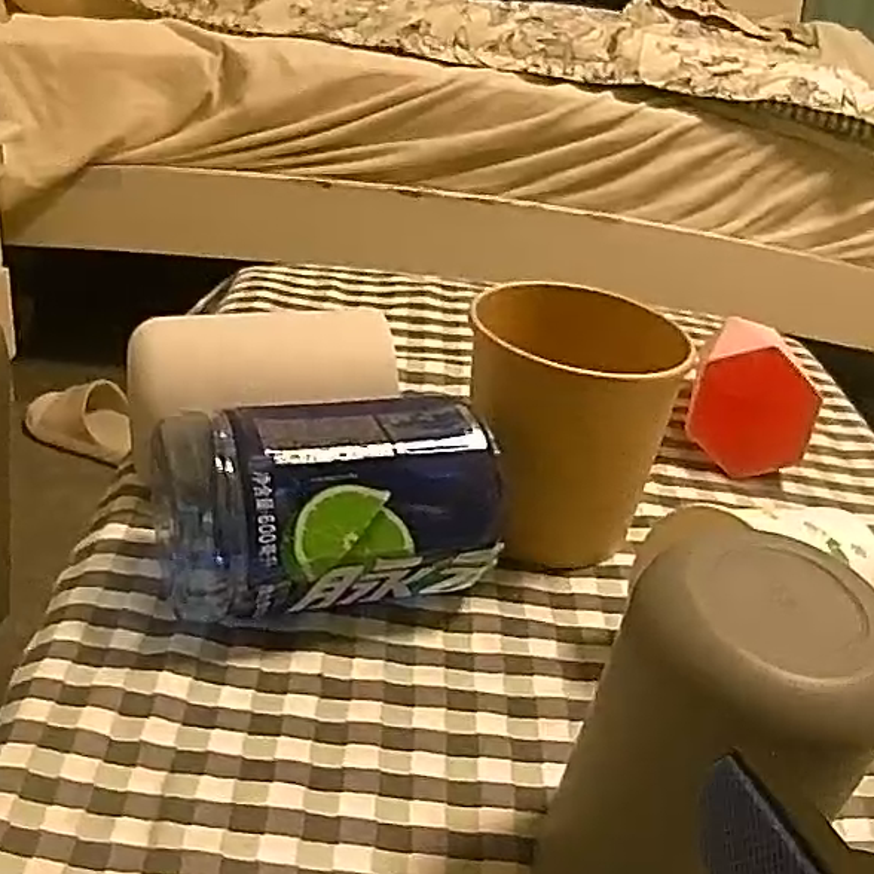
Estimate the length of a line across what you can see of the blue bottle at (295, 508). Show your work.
Physical size ≈ 11.1 cm
Endpoints: (158, 522), (501, 489)
Size in the image = √((501 − 158)² + (522 − 489)²) = 345 px
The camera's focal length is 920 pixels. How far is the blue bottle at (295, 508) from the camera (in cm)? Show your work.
Distance = focal length × physical size ÷ size in the image = 920 × 11.1 ÷ 345 = 29.6 cm
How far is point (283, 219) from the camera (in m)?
1.298
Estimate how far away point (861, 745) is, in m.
0.156
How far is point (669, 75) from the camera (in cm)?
117.0
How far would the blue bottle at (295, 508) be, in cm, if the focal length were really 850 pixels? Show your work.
Distance = focal length × physical size ÷ size in the image = 850 × 11.1 ÷ 345 = 27.3 cm
